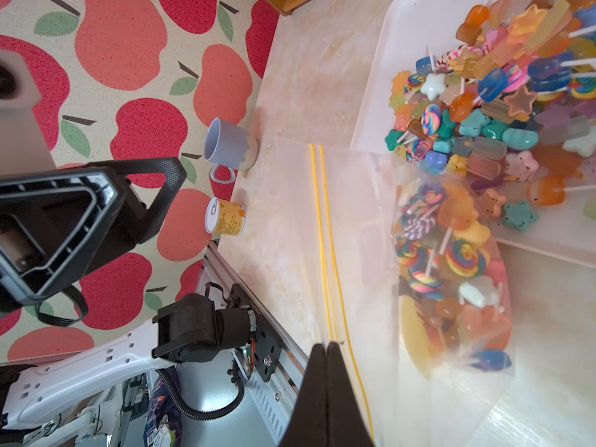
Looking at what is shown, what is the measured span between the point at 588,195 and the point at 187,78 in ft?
2.270

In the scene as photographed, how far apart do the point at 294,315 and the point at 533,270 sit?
0.305 m

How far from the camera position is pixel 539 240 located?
6.97 inches

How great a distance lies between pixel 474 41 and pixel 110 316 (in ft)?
2.756

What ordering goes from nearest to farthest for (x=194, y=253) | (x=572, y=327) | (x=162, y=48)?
(x=572, y=327), (x=162, y=48), (x=194, y=253)

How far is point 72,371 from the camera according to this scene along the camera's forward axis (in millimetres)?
357

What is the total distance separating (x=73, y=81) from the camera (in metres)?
0.496

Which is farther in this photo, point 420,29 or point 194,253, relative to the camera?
point 194,253

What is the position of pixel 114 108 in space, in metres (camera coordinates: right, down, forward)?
(-0.366, -0.218, 0.538)

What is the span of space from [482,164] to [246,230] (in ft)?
1.522

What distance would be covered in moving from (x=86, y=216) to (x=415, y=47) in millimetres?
355

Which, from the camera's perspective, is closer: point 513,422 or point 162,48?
point 513,422

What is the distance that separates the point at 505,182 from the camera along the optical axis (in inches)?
7.60

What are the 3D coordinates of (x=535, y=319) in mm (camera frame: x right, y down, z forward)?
(182, 69, 176)

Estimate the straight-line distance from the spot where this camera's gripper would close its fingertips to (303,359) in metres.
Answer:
0.302

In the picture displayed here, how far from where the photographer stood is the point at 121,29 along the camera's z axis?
0.507 m

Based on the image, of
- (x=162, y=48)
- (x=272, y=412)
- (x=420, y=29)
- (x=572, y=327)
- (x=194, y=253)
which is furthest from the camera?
(x=194, y=253)

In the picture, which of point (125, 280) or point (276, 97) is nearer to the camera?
point (276, 97)

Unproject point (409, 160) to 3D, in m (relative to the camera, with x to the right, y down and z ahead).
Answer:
(0.124, -0.065, 0.264)

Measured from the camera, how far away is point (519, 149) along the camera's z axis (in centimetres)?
18.1

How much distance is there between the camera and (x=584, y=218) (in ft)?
0.522

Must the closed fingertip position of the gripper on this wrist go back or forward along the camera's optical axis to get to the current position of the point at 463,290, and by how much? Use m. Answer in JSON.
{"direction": "forward", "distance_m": 0.065}

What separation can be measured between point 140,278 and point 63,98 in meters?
0.381

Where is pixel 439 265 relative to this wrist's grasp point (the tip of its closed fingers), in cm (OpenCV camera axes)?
(9.1, -2.0, 7.4)

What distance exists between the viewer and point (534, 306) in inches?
6.99

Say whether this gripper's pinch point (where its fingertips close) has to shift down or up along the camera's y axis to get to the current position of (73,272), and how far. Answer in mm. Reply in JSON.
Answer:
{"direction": "up", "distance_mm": 27}

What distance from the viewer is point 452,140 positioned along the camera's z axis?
0.224 metres
